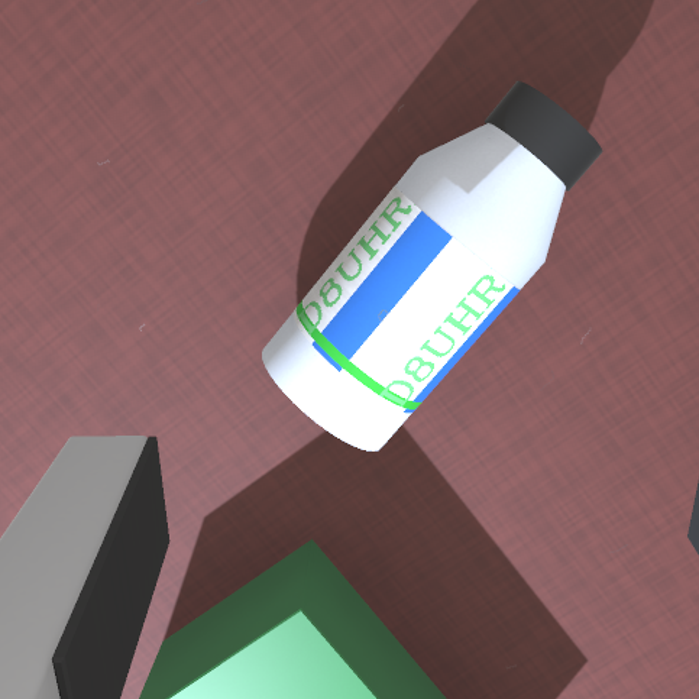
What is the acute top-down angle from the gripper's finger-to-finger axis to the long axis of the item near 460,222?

About 51°.

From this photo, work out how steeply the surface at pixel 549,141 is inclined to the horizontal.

About 1°.

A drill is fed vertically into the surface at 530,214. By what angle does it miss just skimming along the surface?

About 56°.

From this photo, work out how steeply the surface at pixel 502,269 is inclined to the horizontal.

About 31°.

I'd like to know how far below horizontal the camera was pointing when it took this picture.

About 75°.

